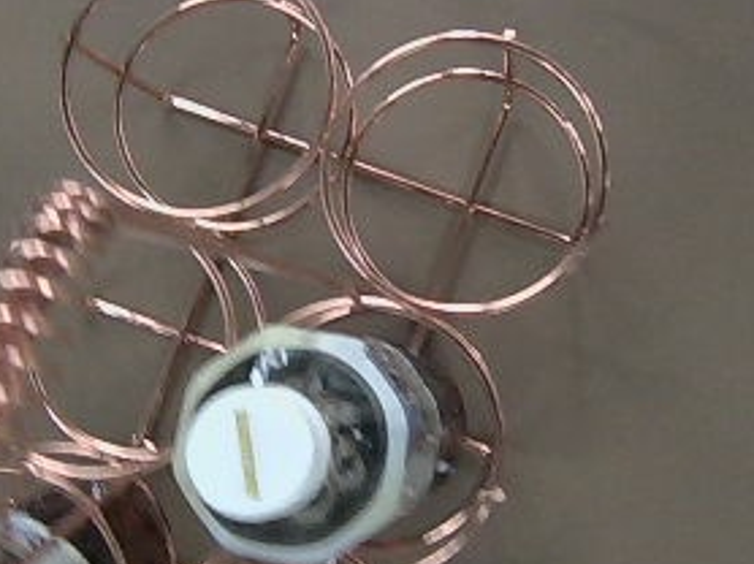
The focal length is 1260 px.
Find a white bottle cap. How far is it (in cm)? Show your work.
Location: (253, 451)
Endpoints: (180, 454), (329, 454)
Size in pixels = 329 - 180 = 149 px
Actual size ≈ 3.8 cm
Depth = focal length · actual size / size in pixels = 1260 · 3.8 / 149 = 32.1 cm
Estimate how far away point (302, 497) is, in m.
0.31
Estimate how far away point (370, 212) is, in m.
0.47
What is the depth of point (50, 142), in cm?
47.0
